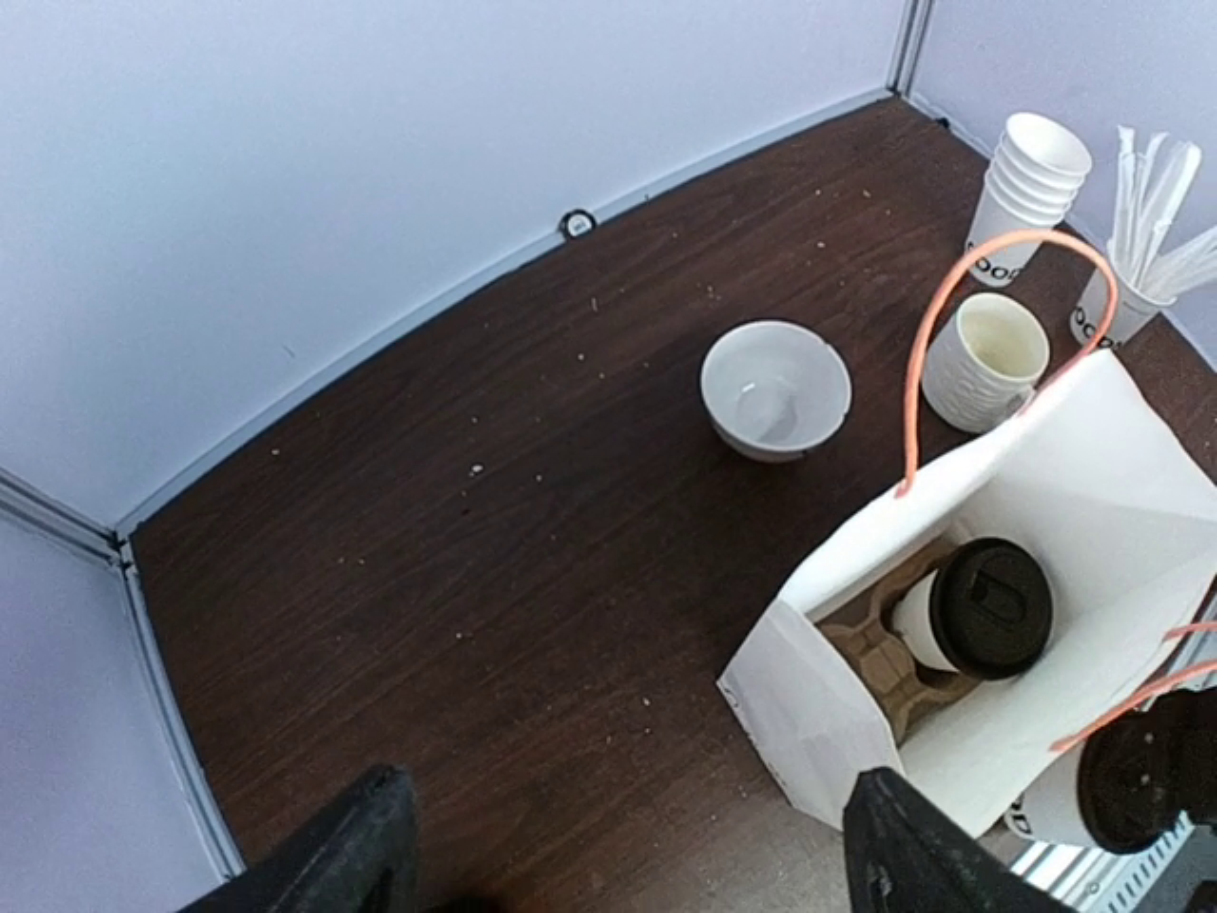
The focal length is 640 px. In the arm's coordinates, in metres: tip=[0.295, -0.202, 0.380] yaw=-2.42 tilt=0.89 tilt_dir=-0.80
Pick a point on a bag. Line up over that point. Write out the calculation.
Bag: at (1084, 480)
Where the gripper would land: (665, 779)
Gap right in the picture ~ 0.232 m
Gap up in the picture ~ 0.130 m
Picture right, in the arm's axes = (cos(yaw), sin(yaw)) = (cos(-2.42), sin(-2.42)) = (-0.751, -0.661)
Picture up, in the arm's axes = (-sin(yaw), cos(yaw)) = (0.661, -0.751)
Move = gap right * picture right + gap up * picture up = 0.232 * (-0.751, -0.661) + 0.130 * (0.661, -0.751) = (-0.088, -0.251) m
Goal = tip + move = (0.295, -0.202) + (-0.088, -0.251) = (0.207, -0.453) m
Length of the move = sqrt((-0.088)**2 + (-0.251)**2) = 0.266 m
Lined up before moving (within 0.02 m)? 0.266 >= 0.02, so no
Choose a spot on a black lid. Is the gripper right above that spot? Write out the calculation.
Black lid: at (991, 598)
Where the gripper would land: (665, 779)
Gap right in the picture ~ 0.200 m
Gap up in the picture ~ 0.091 m
Picture right, in the arm's axes = (cos(yaw), sin(yaw)) = (cos(-2.42), sin(-2.42)) = (-0.751, -0.661)
Picture up, in the arm's axes = (-sin(yaw), cos(yaw)) = (0.661, -0.751)
Move = gap right * picture right + gap up * picture up = 0.200 * (-0.751, -0.661) + 0.091 * (0.661, -0.751) = (-0.090, -0.201) m
Goal = tip + move = (0.295, -0.202) + (-0.090, -0.201) = (0.205, -0.403) m
Length of the move = sqrt((-0.090)**2 + (-0.201)**2) = 0.220 m
Lined up (within 0.02 m)? 0.220 >= 0.02, so no
